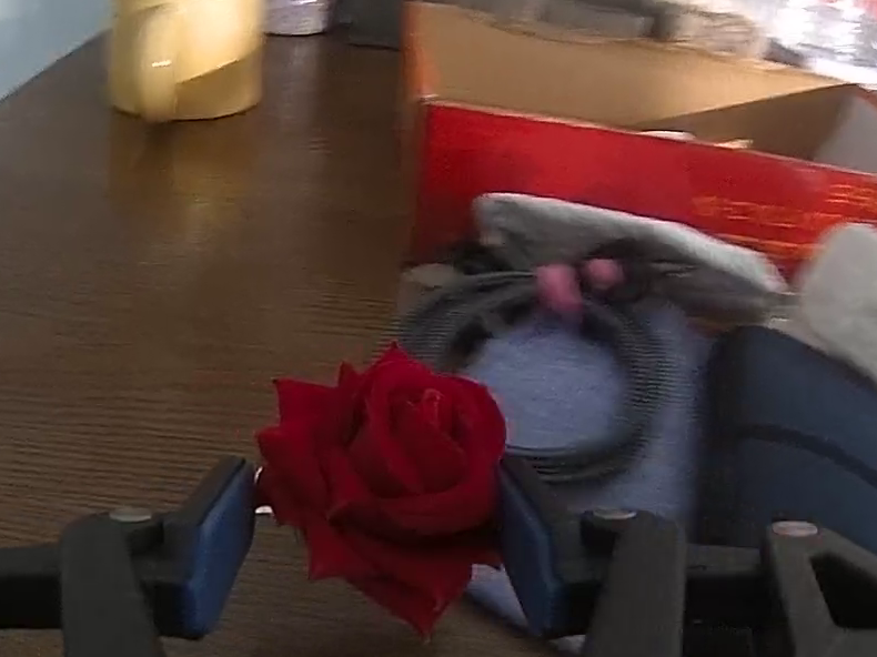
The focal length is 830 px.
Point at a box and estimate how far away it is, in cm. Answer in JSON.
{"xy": [643, 137], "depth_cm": 31.1}
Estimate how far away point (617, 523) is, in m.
0.10
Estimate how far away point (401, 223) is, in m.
0.39
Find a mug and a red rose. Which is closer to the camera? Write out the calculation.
Mug: pixel (187, 37), depth ≈ 44.9 cm
Red rose: pixel (377, 463), depth ≈ 14.0 cm
Comparison: 14.0 < 44.9
Closer to the camera: red rose
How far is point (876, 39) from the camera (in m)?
0.72
